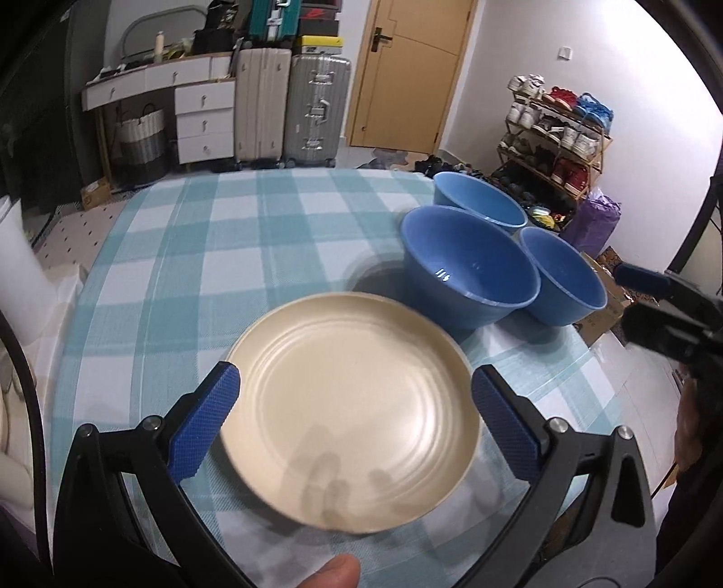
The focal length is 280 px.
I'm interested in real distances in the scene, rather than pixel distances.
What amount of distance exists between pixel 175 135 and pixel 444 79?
263.7 cm

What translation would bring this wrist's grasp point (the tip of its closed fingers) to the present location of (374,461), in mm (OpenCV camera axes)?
(20, 119, 71)

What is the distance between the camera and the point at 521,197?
1.789 m

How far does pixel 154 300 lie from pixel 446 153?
334.1 cm

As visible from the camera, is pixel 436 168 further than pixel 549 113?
Yes

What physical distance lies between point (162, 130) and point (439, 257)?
2151 mm

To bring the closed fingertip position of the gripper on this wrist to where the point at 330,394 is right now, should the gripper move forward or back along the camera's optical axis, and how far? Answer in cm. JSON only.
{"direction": "forward", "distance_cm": 12.3}

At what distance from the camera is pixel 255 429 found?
0.216m

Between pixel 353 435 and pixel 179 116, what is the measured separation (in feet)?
6.831

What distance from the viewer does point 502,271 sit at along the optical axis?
1.227 ft

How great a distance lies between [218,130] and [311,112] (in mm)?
676

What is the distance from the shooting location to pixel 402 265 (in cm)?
43.7

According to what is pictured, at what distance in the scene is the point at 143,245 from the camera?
14.62 inches

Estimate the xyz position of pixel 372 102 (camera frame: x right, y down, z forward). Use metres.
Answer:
(0.203, -1.782, 2.314)

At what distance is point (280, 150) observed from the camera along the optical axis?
1.846 meters

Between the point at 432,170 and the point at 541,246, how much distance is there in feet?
6.625

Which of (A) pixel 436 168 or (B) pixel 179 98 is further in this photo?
(A) pixel 436 168

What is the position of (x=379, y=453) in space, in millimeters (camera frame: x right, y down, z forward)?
(24, 149, 207)

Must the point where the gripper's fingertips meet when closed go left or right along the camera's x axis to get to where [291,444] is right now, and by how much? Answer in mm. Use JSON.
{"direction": "left", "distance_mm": 54}

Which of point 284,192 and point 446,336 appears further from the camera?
point 284,192

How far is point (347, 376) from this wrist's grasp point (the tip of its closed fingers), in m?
0.150

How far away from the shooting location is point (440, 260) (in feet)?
1.365

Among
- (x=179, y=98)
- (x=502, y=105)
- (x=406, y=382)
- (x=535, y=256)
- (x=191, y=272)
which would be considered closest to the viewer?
(x=406, y=382)

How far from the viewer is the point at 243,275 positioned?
36.6 cm

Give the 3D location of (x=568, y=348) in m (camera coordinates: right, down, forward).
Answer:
(0.369, 0.111, 0.354)

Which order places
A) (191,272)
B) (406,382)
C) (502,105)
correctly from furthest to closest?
(502,105), (191,272), (406,382)

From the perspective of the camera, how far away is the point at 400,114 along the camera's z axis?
2.474m
